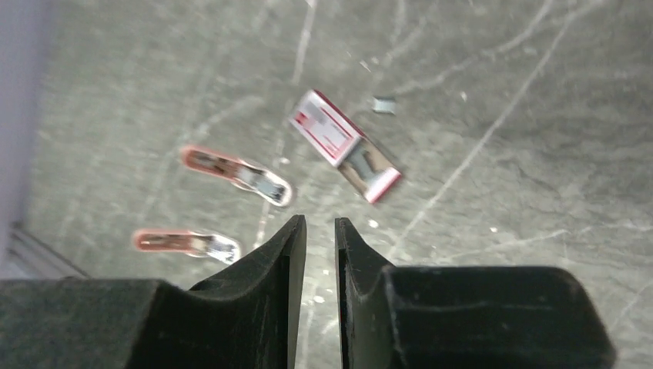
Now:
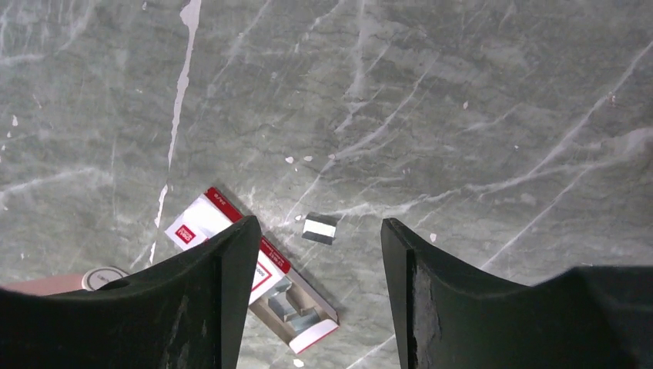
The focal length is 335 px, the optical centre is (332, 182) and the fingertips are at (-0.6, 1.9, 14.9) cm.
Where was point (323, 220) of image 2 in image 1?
[386, 98]
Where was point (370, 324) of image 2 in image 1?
[425, 177]
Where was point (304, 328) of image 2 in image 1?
[375, 181]
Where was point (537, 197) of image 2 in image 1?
[536, 48]
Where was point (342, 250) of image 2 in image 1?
[400, 119]
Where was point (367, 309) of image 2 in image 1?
[422, 164]
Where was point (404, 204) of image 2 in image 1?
[439, 75]
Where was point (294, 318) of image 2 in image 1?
[368, 175]
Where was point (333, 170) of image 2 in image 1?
[391, 63]
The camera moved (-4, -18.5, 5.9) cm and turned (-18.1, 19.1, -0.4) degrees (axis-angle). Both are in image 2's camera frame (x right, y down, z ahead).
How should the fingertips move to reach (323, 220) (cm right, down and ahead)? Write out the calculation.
Match in image 1: (386, 98)
Lens distortion: small
With the camera's turn undone = (386, 98) rotated by (18.1, -19.1, 0.4) degrees = (273, -30)
Parallax in y = -30 - 220 = -250 px
Pixels from centre = -30 - 182 = -212 px
Depth = (focal length * move down - pixels from centre * move ahead) / parallax = (335 * (-18.5) - (-212) * 5.9) / (-250) = (-6197.5 - (-1250.8)) / (-250) = -4946.7 / (-250) = 19.8 cm
Right of the camera = (x - centre x) * depth / focal length = (323 - 332) * 19.8 / 335 = -0.5 cm
Down from the camera = (y - centre y) * depth / focal length = (220 - 182) * 19.8 / 335 = 2.2 cm
Offset = (right, down, depth) - fingertips = (-0.5, 2.2, 19.8) - (-0.6, 1.9, 14.9) = (0.1, 0.3, 4.9) cm
Between the fingers? no
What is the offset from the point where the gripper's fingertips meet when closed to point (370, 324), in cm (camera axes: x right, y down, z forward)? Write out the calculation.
Match in image 1: (425, 177)
Lens distortion: small
With the camera's turn undone = (425, 177) rotated by (18.1, -19.1, 0.4) degrees = (312, 68)
Parallax in y = 68 - 324 = -256 px
Pixels from centre = 68 - 182 = -114 px
Depth = (focal length * move down - pixels from centre * move ahead) / parallax = (335 * (-18.5) - (-114) * 5.9) / (-256) = (-6197.5 - (-672.6)) / (-256) = -5524.9 / (-256) = 21.6 cm
Right of the camera = (x - centre x) * depth / focal length = (370 - 332) * 21.6 / 335 = 2.5 cm
Down from the camera = (y - centre y) * depth / focal length = (324 - 182) * 21.6 / 335 = 9.2 cm
Offset = (right, down, depth) - fingertips = (2.5, 9.2, 21.6) - (-0.6, 1.9, 14.9) = (3.1, 7.3, 6.7) cm
Between the fingers? no
